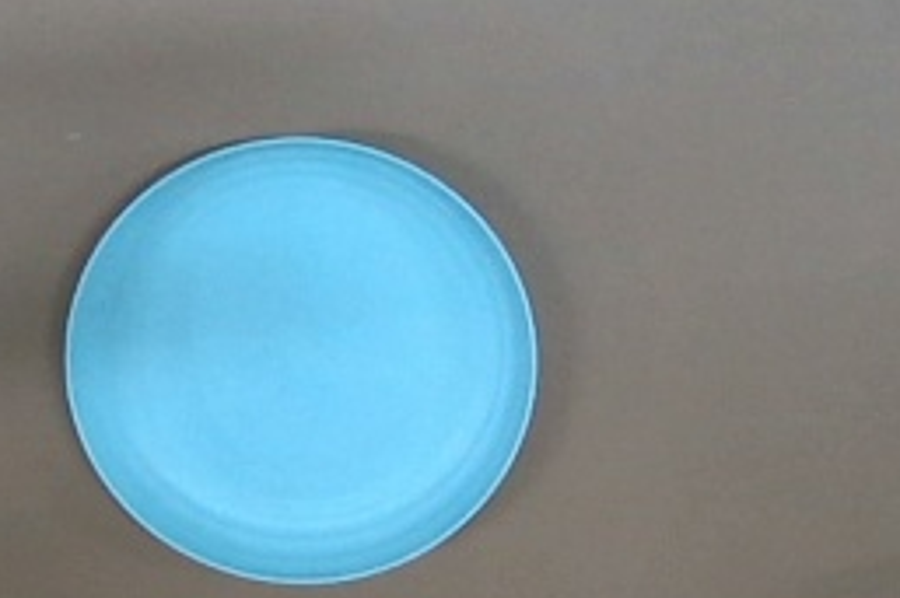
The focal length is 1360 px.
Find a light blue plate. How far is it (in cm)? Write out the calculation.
Location: (299, 319)
Edges: (68, 360), (537, 360)
Size in the image = 537 - 68 = 469 px
True size: about 20.1 cm
Distance = focal length * true size / size in the image = 1360 * 20.1 / 469 = 58.3 cm
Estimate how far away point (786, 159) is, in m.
0.573
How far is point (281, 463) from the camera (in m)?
0.600
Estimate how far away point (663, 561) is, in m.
0.610
